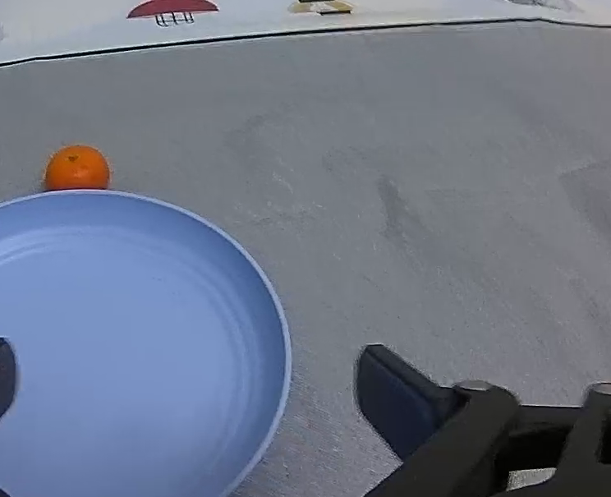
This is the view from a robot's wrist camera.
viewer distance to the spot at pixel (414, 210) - 37 cm
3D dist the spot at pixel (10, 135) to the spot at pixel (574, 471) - 40 cm
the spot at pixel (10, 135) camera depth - 38 cm
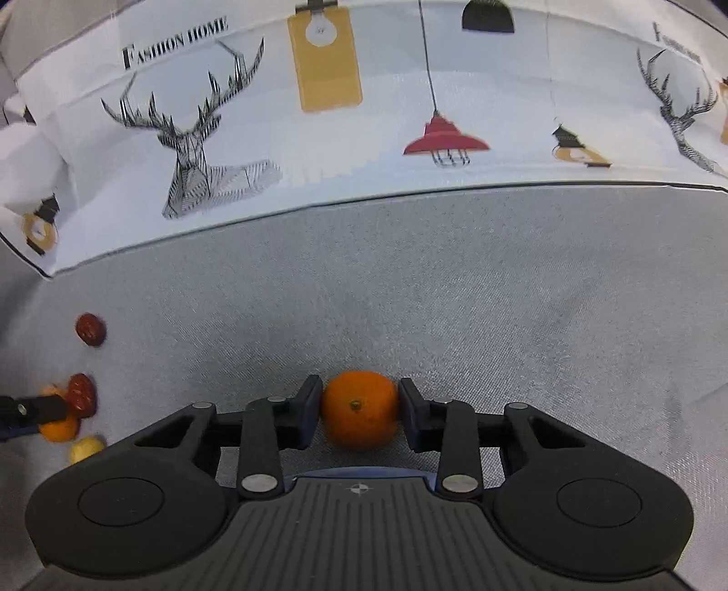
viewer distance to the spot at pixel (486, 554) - 4 cm
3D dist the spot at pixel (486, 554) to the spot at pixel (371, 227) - 22 cm
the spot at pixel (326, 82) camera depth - 28 cm
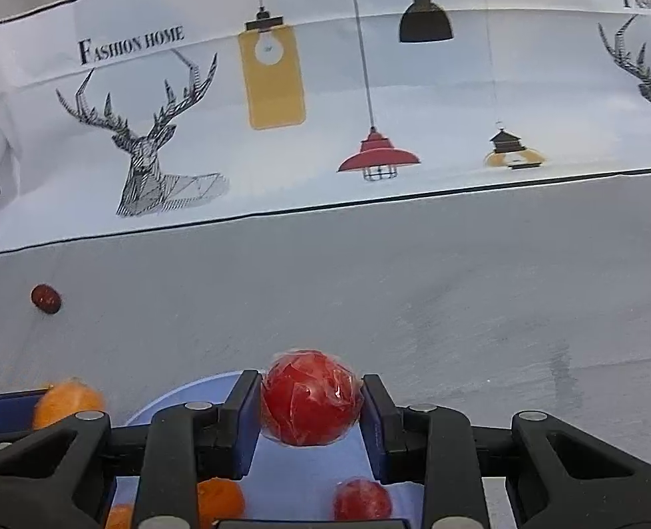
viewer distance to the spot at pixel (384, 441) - 10 cm
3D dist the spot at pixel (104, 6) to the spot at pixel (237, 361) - 43 cm
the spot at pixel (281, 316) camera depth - 36 cm
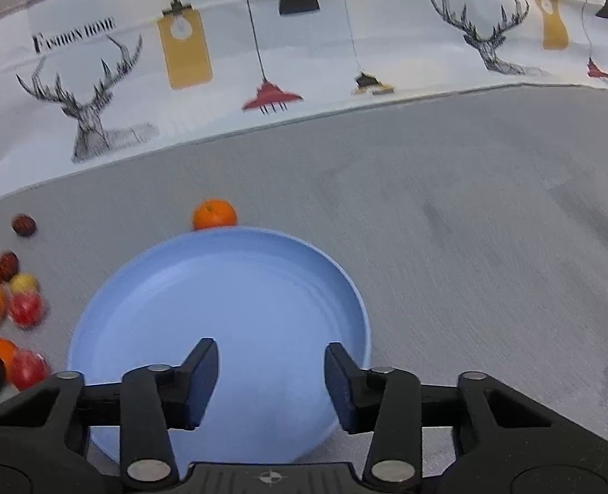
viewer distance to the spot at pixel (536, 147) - 42 cm
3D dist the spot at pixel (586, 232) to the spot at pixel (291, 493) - 37 cm
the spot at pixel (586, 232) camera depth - 32 cm
